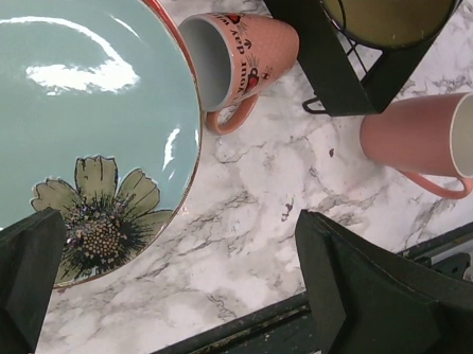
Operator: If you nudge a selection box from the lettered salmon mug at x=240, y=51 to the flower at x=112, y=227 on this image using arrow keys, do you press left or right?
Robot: Left
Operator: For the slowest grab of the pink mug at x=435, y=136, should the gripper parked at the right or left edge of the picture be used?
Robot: Left
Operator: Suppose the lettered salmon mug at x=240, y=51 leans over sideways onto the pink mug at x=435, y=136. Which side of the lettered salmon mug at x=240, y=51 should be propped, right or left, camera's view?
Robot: Right
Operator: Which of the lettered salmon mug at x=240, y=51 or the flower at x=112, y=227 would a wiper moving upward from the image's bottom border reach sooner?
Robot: The flower
